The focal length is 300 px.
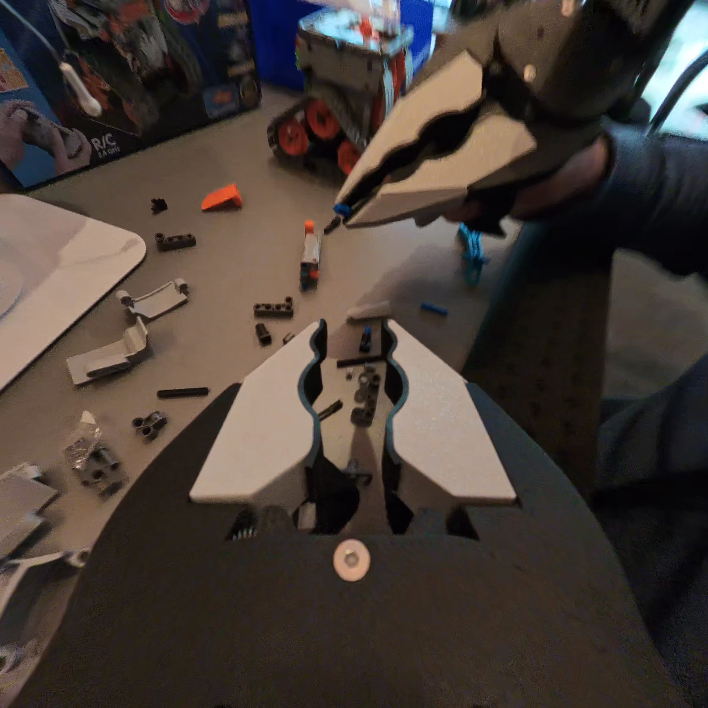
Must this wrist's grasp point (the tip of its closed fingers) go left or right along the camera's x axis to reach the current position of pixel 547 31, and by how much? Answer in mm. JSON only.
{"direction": "right", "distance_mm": 97}

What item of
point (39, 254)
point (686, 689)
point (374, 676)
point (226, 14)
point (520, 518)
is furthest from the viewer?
point (226, 14)

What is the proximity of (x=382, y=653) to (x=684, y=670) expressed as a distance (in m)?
0.205

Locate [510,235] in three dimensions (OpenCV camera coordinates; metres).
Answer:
(0.180, -0.137, 0.342)

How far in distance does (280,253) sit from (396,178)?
0.480ft

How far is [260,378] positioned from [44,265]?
27.4 centimetres

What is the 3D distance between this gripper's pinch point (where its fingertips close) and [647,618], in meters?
0.213

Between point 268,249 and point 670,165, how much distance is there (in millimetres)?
334

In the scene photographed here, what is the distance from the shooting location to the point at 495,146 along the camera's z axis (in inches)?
5.92

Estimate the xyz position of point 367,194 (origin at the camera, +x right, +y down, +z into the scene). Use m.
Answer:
(0.008, -0.089, 0.166)

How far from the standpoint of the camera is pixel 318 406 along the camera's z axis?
0.210 m

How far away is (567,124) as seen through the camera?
149 mm

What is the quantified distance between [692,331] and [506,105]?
6.473ft

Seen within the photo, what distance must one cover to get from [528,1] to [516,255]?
18.3 centimetres

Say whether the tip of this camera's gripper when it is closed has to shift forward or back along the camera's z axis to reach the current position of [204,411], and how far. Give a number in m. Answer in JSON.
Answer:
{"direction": "back", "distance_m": 0.068}

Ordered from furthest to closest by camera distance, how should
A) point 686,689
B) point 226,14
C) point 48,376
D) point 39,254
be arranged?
point 226,14
point 39,254
point 48,376
point 686,689

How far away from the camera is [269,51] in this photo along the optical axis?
1.457 feet

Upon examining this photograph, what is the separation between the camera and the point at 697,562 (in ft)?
0.492

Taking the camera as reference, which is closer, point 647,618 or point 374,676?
point 374,676

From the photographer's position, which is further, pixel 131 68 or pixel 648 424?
pixel 131 68

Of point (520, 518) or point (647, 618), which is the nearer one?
point (520, 518)

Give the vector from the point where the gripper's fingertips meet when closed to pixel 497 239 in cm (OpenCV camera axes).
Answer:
(16.2, -11.4, 18.4)

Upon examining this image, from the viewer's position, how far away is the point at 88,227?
267 mm

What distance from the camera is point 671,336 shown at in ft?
4.509

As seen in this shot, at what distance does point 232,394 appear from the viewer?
9.0cm

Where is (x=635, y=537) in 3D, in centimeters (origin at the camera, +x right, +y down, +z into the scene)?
(16.6, 10.8, 17.5)

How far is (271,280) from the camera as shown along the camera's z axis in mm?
266
